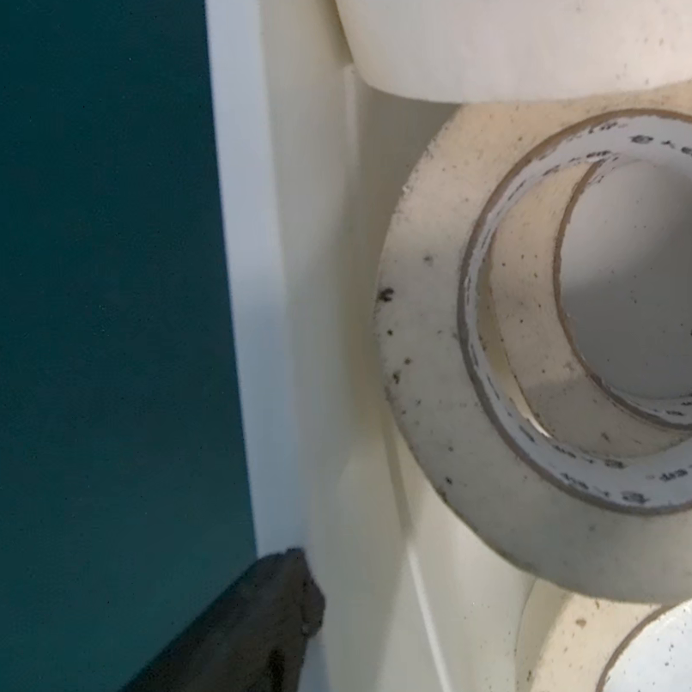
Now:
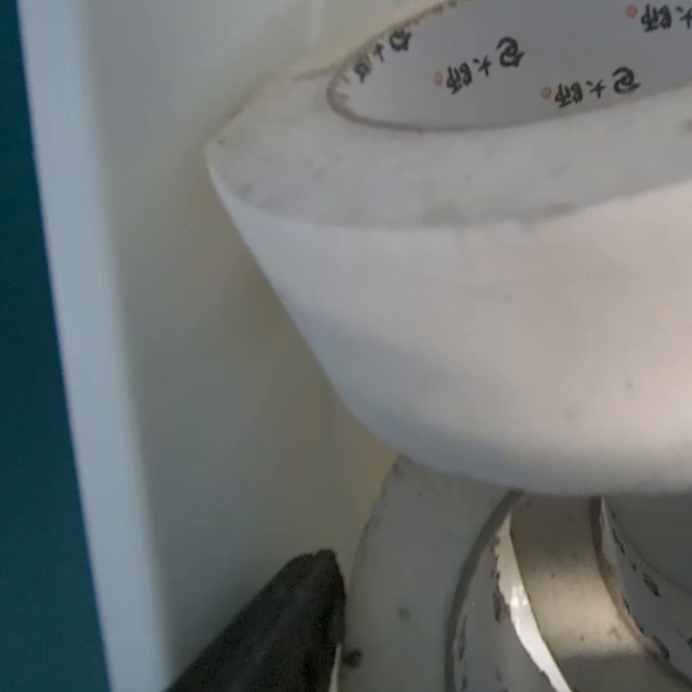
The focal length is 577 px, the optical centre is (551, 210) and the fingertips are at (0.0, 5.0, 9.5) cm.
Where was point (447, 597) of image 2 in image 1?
[462, 246]
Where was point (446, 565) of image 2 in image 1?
[461, 221]
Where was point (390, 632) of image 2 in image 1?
[416, 273]
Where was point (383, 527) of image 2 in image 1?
[414, 195]
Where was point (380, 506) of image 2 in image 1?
[412, 179]
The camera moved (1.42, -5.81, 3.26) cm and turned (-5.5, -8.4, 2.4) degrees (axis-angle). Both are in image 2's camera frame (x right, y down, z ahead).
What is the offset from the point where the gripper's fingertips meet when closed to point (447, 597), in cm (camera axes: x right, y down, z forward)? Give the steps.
Same point in image 1: (462, 246)
Lens distortion: small
Without the rotation = (462, 246) rotated by (5.5, 8.4, -2.4) degrees = (548, 192)
Shift in y = 192 - 597 = -405 px
Pixels from centre = 192 - 210 = -18 px
Depth = (focal length * move down - pixels from centre * move ahead) / shift = (577 * (-5.81) - (-18) * 3.26) / (-405) = (-3352.37 - (-58.68)) / (-405) = -3293.69 / (-405) = 8.1 cm
Right of the camera ~ -1.5 cm
Down from the camera ~ 5.1 cm
From the fingertips = (right, down, depth) - fingertips = (-1.5, 5.1, 8.1) - (0.0, 5.0, 9.5) = (-1.5, 0.1, -1.4) cm
Would closing now pinch that exact spot? yes
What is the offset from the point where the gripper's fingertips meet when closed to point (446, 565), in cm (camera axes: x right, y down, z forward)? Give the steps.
Same point in image 1: (461, 221)
Lens distortion: small
Without the rotation = (461, 221) rotated by (5.5, 8.4, -2.4) degrees = (546, 168)
Shift in y = 168 - 565 = -397 px
Pixels from centre = 168 - 210 = -42 px
Depth = (focal length * move down - pixels from centre * move ahead) / shift = (577 * (-5.81) - (-42) * 3.26) / (-397) = (-3352.37 - (-136.92)) / (-397) = -3215.45 / (-397) = 8.1 cm
Right of the camera ~ -1.5 cm
Down from the camera ~ 4.6 cm
From the fingertips = (right, down, depth) - fingertips = (-1.5, 4.6, 8.1) - (0.0, 5.0, 9.5) = (-1.5, -0.4, -1.4) cm
Would closing now pinch that exact spot? maybe
